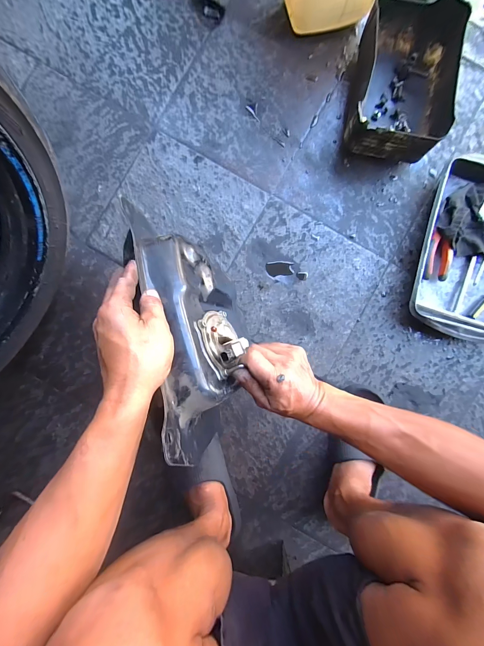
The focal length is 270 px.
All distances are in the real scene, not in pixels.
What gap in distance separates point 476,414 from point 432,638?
0.537 m

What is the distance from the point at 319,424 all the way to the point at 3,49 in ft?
3.195

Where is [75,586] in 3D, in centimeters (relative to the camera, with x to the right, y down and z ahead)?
(-12.9, 20.4, 21.5)

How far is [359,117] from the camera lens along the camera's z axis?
0.471 m

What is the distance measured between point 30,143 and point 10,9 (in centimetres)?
54.4

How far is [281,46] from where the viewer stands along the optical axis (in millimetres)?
565

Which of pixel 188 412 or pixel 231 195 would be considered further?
pixel 231 195

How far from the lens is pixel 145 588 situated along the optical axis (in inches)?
8.46

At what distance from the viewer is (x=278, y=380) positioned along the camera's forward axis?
311 millimetres

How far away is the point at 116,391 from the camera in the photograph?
239 mm

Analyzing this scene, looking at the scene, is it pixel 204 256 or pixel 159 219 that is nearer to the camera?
pixel 204 256

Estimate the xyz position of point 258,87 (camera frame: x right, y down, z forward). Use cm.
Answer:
(3.7, -51.6, 56.8)

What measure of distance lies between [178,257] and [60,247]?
0.928 ft

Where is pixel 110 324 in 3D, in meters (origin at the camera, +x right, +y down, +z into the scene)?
(-0.122, 0.001, 0.249)

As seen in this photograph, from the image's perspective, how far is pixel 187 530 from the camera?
1.197 ft

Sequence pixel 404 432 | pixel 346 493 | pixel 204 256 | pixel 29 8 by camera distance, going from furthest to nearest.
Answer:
pixel 29 8 > pixel 346 493 > pixel 204 256 > pixel 404 432

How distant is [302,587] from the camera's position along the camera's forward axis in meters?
0.347

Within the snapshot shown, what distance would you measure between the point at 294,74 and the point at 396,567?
32.48 inches

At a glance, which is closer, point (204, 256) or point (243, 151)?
point (204, 256)

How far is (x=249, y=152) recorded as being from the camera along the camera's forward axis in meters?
0.572

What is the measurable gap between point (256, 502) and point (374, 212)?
66.9 cm

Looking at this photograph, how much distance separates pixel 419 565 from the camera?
0.220 metres

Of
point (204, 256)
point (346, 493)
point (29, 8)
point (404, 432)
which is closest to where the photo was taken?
point (404, 432)
